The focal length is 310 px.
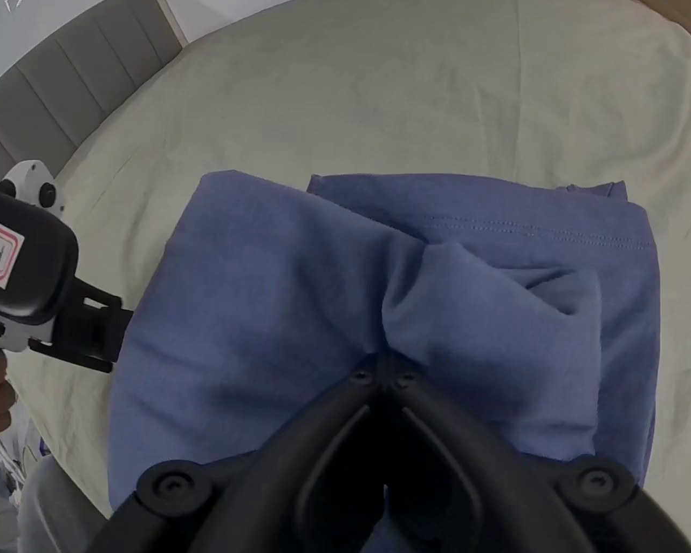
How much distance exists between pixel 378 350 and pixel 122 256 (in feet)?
0.785

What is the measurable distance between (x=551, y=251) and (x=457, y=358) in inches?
2.19

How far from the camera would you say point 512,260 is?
0.104 meters

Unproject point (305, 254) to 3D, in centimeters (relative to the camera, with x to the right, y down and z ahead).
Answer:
(-1.5, -0.8, 11.7)

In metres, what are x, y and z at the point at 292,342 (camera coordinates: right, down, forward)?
(-0.020, 0.025, 0.115)

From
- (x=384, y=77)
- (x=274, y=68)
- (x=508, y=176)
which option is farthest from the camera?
(x=274, y=68)

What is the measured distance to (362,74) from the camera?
0.248 meters

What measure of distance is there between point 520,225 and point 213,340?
129 millimetres

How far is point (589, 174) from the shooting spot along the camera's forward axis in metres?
0.127

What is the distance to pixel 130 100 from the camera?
626 millimetres

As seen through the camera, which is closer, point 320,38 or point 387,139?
point 387,139

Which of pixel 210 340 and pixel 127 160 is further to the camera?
pixel 127 160

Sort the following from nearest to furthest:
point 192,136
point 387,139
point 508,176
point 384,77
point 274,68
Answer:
point 508,176, point 387,139, point 384,77, point 192,136, point 274,68

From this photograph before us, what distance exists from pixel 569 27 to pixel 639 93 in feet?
0.566

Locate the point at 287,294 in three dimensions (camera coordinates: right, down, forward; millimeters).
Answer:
(-22, 7, 116)

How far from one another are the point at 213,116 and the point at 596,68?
0.408 m

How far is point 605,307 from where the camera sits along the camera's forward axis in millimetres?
89

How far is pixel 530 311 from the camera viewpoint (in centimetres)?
8.8

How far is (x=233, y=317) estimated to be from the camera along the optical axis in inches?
4.62

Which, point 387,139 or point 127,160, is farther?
point 127,160

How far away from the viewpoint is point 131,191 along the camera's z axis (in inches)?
11.07

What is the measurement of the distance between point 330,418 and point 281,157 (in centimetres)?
18.8

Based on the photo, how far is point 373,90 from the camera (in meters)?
0.227
